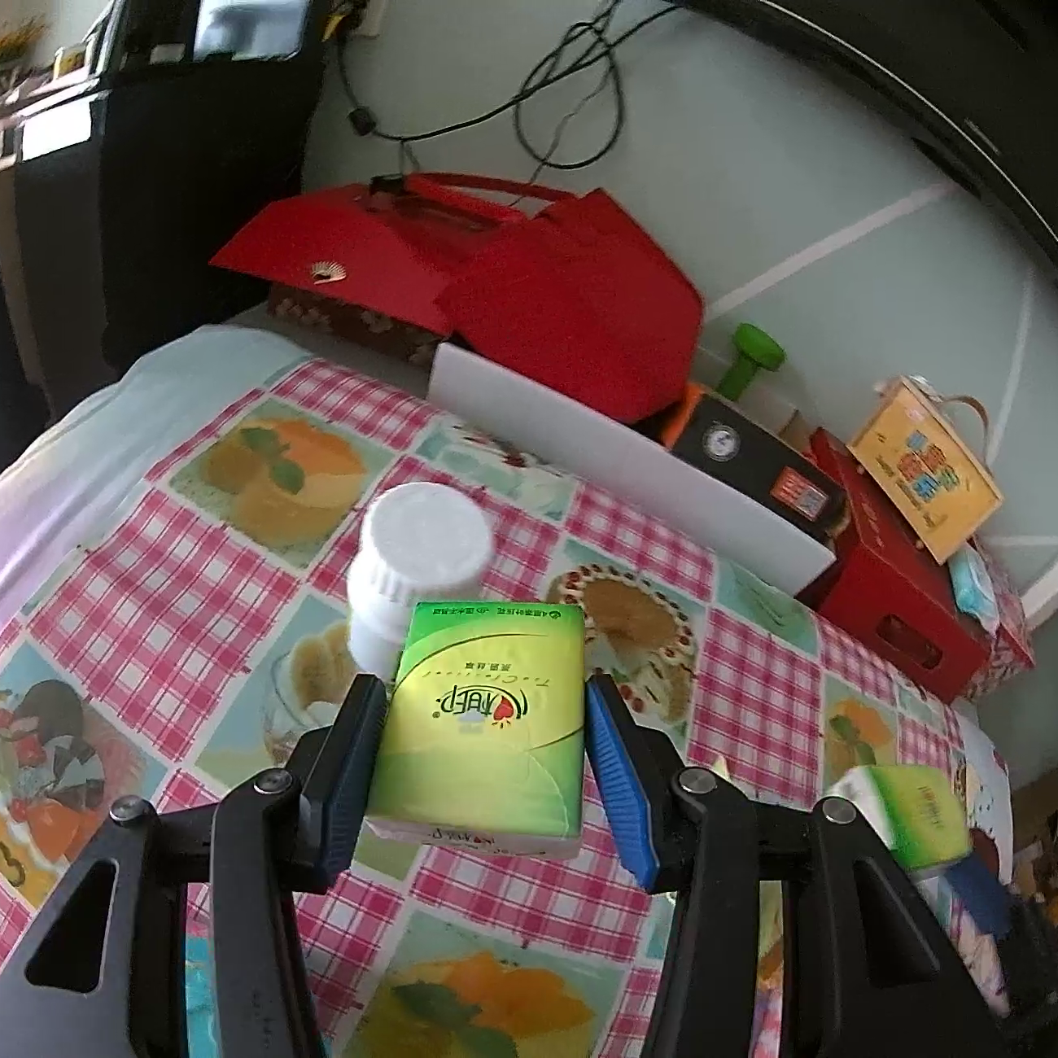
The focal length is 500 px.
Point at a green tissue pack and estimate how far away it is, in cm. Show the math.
Position in the image: (490, 717)
Opposite edges: (388, 717), (583, 733)
Apparent span = sqrt((583 - 388)^2 + (733 - 717)^2) = 196 px
Real span: about 4.2 cm
Distance = focal length * real span / apparent span = 500 * 4.2 / 196 = 10.7 cm
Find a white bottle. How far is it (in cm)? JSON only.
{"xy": [421, 562], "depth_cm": 17.8}
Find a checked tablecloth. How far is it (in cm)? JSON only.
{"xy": [156, 587], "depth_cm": 23.8}
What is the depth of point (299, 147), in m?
0.459
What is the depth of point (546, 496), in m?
0.356
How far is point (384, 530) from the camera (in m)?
0.182
